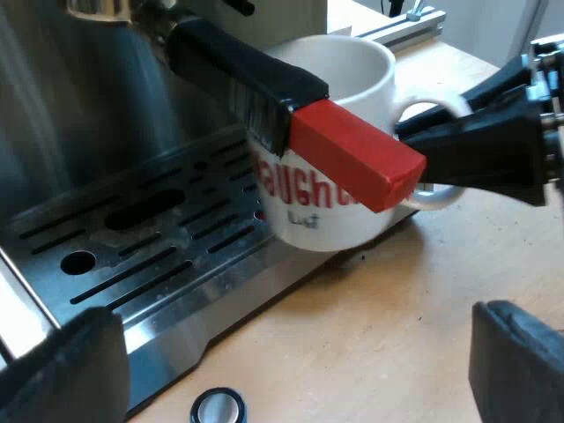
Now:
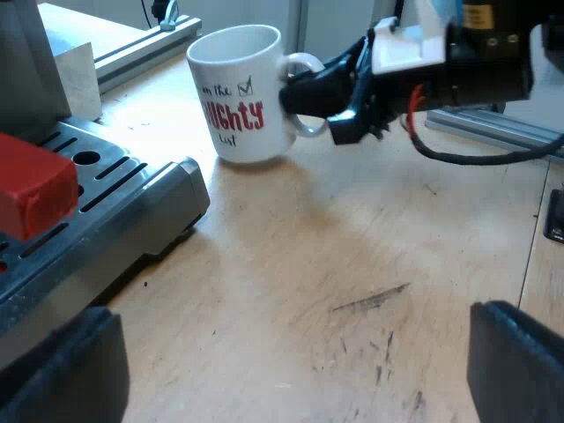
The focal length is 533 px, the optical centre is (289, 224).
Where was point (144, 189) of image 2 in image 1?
hidden
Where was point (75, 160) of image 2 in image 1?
hidden
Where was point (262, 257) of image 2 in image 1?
[474, 260]
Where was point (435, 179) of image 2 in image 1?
out of view
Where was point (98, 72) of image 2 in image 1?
hidden
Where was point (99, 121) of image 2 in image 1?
hidden
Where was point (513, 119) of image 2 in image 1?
out of view
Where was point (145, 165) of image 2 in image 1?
hidden
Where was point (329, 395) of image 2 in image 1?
hidden
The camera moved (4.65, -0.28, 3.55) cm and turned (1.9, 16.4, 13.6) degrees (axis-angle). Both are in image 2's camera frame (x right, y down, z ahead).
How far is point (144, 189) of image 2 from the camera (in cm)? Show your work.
Same point in image 1: hidden, so can't triangulate
Depth by eye ≈ 36.5 cm
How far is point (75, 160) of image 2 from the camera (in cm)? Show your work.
Same point in image 1: hidden, so can't triangulate
Depth by eye ≈ 39.1 cm
